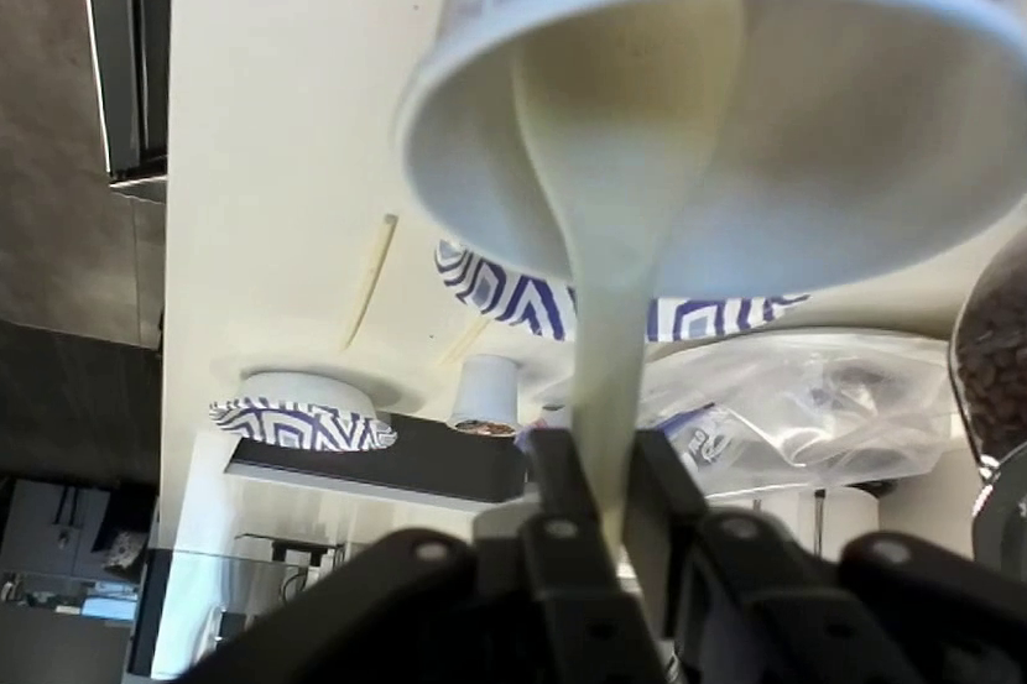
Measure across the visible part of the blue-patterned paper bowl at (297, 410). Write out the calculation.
Real size ≈ 12.3 cm
Opposite edges: (220, 401), (383, 421)
Size in pixels = √((383 − 220)² + (421 − 401)²) = 164 px
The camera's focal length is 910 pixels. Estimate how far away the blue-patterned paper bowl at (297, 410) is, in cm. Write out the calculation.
Depth = focal length × real size / size in pixels = 910 × 12.3 / 164 = 68.2 cm
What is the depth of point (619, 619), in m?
0.10
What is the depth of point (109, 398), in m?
5.17
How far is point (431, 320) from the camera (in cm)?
54.8
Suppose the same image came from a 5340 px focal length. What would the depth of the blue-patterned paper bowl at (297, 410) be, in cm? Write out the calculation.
Depth = focal length × real size / size in pixels = 5340 × 12.3 / 164 = 400.5 cm
